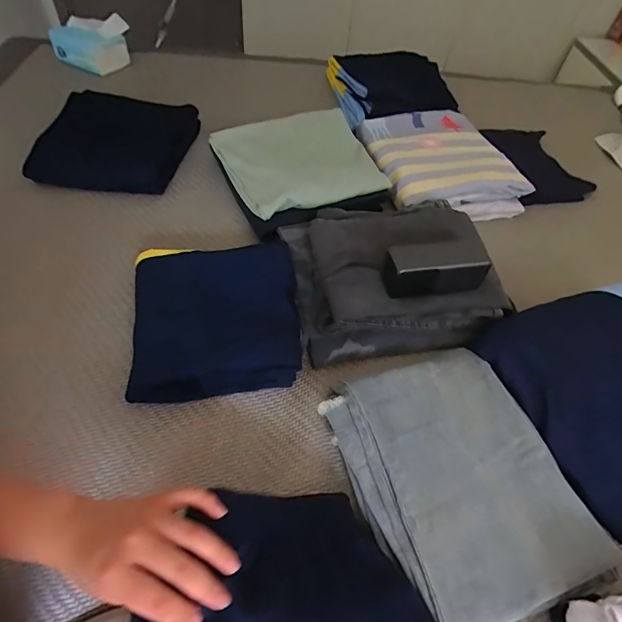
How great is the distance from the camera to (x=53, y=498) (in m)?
0.329

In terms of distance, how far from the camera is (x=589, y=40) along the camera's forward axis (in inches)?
61.57

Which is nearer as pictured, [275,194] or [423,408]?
[423,408]

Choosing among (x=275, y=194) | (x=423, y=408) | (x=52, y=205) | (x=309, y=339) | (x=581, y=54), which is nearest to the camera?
(x=423, y=408)

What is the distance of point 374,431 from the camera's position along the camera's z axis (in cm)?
43.6

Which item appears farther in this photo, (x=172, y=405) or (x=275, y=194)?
(x=275, y=194)

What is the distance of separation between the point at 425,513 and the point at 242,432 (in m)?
0.216

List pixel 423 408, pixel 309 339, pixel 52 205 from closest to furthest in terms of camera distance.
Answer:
pixel 423 408, pixel 309 339, pixel 52 205

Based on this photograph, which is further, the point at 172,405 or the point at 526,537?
the point at 172,405

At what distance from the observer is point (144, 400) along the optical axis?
487mm

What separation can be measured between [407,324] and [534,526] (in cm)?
25.6

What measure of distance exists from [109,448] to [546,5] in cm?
198.5

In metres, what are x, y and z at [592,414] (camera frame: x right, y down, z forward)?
(0.315, 0.115, 0.458)

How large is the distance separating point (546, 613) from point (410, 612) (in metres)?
0.163

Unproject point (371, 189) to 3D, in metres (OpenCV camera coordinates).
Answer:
(0.104, -0.211, 0.706)

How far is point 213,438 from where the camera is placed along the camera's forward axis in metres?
0.473

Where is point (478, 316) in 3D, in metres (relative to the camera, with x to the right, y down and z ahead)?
(0.228, 0.007, 0.556)

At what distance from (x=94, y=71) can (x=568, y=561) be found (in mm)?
1224

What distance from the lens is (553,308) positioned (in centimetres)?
54.6

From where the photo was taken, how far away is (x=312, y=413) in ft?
1.603

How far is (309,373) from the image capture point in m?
0.531

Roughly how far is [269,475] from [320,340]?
17.0 centimetres

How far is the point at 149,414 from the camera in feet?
1.587
